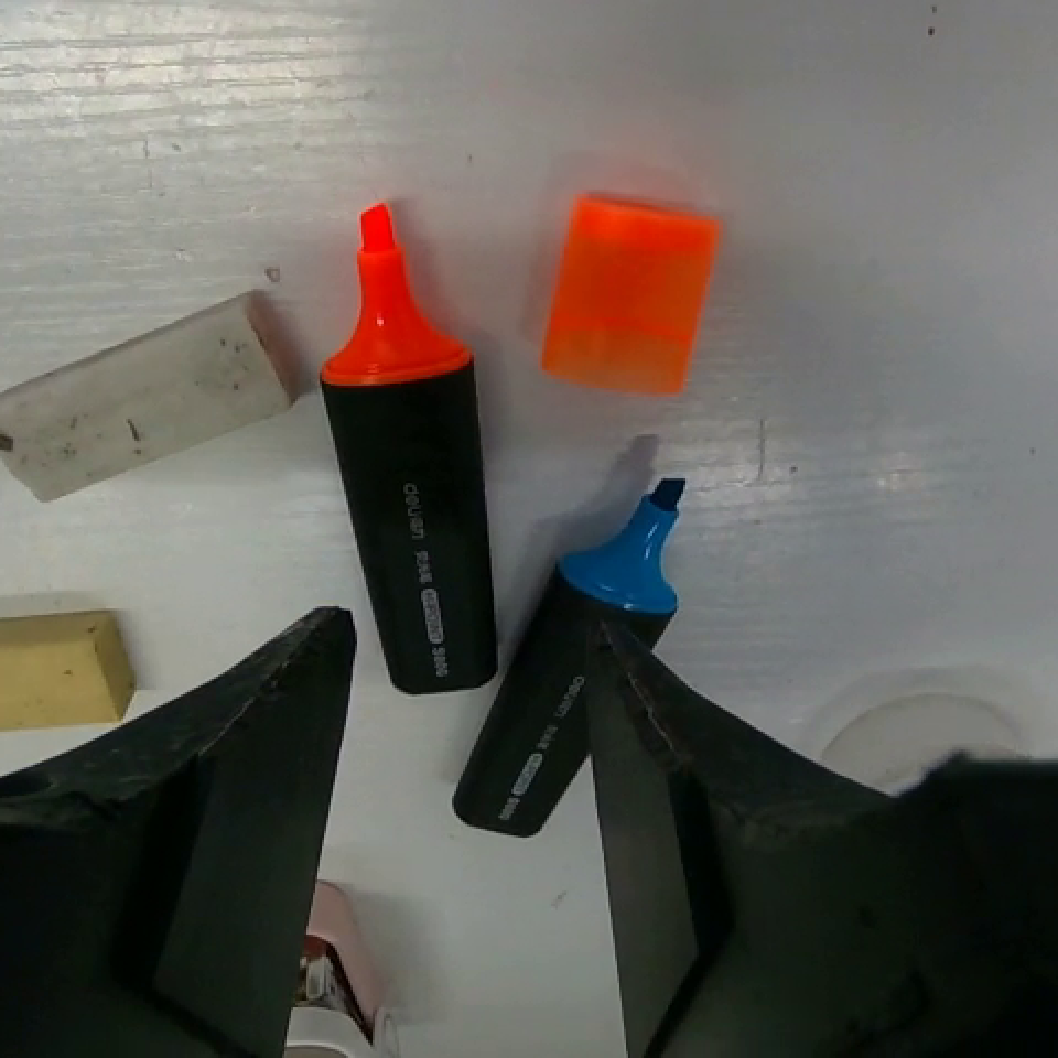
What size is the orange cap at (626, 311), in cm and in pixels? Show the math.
Actual size ≈ 3.1 cm
Edge pixels: (610, 387), (649, 206)
Size in pixels = √((649 − 610)² + (387 − 206)²) = 185 px
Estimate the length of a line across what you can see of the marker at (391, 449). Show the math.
Actual size ≈ 2.6 cm
Edge pixels: (338, 455), (478, 441)
Size in pixels = √((478 − 338)² + (455 − 441)²) = 141 px
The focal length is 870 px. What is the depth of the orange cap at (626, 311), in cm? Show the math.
Depth = focal length × actual size / size in pixels = 870 × 3.1 / 185 = 14.6 cm
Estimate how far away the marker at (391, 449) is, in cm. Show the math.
Depth = focal length × actual size / size in pixels = 870 × 2.6 / 141 = 16.0 cm
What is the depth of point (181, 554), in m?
0.180
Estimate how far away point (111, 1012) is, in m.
0.067
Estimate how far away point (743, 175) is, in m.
0.151
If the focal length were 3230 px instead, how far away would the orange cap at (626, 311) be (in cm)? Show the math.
Depth = focal length × actual size / size in pixels = 3230 × 3.1 / 185 = 54.1 cm
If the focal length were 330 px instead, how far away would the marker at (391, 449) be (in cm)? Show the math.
Depth = focal length × actual size / size in pixels = 330 × 2.6 / 141 = 6.1 cm
